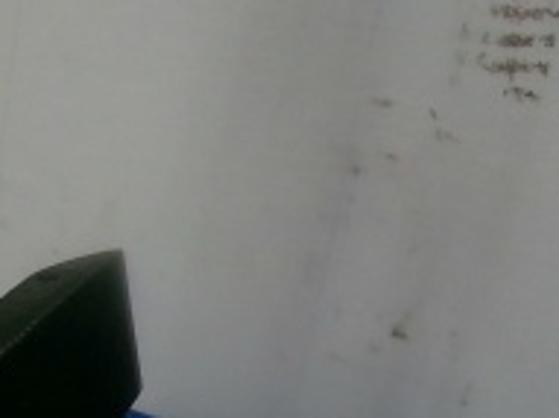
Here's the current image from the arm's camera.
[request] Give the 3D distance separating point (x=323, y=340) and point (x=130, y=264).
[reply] Roughly 104mm.
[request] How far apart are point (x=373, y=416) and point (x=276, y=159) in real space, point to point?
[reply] Roughly 127mm.
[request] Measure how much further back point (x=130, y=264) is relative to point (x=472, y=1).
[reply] Roughly 59mm.
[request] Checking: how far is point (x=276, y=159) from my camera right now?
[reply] Roughly 297mm.
